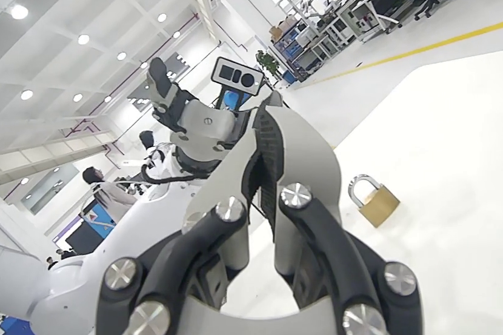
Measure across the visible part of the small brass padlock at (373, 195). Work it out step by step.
Real span ≈ 4.4 cm
Edge pixels: (358, 210), (384, 185)
Span in pixels = √((384 - 358)² + (210 - 185)²) = 36 px
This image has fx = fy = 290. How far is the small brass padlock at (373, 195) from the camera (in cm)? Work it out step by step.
Depth = focal length · real span / span in pixels = 290 · 4.4 / 36 = 35.4 cm
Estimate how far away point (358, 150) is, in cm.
55.5
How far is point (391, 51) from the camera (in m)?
3.579
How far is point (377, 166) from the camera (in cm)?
45.8
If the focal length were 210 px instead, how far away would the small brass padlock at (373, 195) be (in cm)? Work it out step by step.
Depth = focal length · real span / span in pixels = 210 · 4.4 / 36 = 25.7 cm
